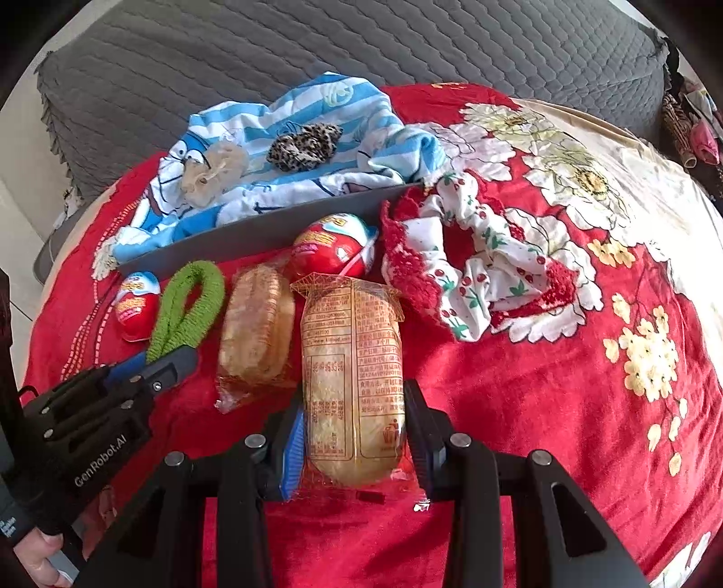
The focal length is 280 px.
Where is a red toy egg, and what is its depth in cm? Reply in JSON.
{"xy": [332, 253], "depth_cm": 14.9}
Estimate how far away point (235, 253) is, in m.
0.21
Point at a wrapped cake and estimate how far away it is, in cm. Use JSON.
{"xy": [355, 362], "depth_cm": 10.0}
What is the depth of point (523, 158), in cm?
22.1
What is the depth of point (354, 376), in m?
0.10
